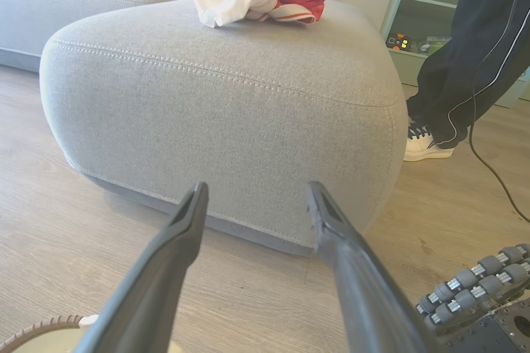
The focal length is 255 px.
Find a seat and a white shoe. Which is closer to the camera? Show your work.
Seat: pixel (225, 109), depth ≈ 30.5 cm
White shoe: pixel (424, 146), depth ≈ 83.9 cm
Compare the depths: 30.5 < 83.9
Answer: seat
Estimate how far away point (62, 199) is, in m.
0.530
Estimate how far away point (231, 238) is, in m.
0.508
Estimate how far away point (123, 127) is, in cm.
35.8
